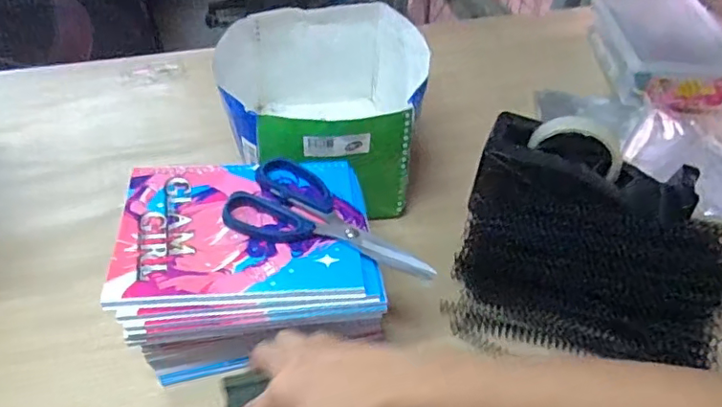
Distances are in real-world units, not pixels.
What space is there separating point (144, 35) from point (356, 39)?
1.794 meters

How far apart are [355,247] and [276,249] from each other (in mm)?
63

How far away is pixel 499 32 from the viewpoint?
103.8 centimetres

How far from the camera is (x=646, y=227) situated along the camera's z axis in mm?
550

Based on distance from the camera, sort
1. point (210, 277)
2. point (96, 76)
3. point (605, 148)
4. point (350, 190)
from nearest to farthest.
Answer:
point (210, 277), point (350, 190), point (605, 148), point (96, 76)

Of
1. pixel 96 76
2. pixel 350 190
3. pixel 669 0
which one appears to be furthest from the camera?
pixel 669 0

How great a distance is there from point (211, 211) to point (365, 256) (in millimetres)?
139

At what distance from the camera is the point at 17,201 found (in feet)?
2.046

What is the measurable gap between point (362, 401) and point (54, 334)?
33.6 cm

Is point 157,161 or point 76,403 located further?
point 157,161

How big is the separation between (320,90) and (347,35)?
0.082 m

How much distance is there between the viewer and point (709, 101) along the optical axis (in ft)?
2.646

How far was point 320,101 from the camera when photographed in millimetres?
757

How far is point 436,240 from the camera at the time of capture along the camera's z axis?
0.602 metres

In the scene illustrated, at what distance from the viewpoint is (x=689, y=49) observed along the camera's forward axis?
92.9 cm

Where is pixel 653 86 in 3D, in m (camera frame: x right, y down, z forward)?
(0.396, -0.158, 0.805)

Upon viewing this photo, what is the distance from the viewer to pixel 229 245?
0.450 m

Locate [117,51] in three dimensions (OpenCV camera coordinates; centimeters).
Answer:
(-97.1, -60.5, 219.6)

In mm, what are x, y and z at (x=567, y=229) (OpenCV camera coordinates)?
(201, 26, 567)

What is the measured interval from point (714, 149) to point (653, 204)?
24.4 cm

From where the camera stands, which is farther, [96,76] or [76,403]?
[96,76]

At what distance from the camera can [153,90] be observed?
31.07 inches

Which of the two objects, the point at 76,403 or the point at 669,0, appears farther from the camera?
the point at 669,0
